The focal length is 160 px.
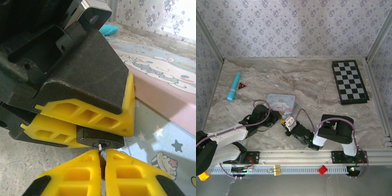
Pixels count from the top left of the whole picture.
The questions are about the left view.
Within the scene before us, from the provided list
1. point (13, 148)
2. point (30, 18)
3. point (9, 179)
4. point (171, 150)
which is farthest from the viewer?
point (13, 148)

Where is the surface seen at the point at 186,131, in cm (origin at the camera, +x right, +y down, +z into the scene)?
(4.7, 1.8, 8.3)

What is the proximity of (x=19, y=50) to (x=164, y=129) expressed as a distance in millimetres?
86

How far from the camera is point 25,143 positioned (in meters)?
0.172

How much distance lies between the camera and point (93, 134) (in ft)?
0.298

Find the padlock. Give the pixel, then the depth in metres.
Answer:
(100, 138), 0.092 metres

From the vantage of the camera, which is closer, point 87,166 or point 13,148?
point 87,166

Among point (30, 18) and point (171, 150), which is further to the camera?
point (171, 150)

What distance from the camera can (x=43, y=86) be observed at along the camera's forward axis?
5.9cm

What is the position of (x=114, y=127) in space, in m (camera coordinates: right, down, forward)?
(0.009, 0.016, 0.088)

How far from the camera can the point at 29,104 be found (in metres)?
0.066

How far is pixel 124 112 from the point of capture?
7.7cm

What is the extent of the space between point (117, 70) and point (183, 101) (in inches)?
1.47

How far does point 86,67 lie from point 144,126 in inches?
2.33

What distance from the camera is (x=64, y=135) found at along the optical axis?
0.100 meters

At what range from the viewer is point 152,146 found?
10.3cm

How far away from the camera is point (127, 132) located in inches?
3.70

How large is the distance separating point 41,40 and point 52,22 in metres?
0.013

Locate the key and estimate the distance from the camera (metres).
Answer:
[100, 148], 0.095 metres
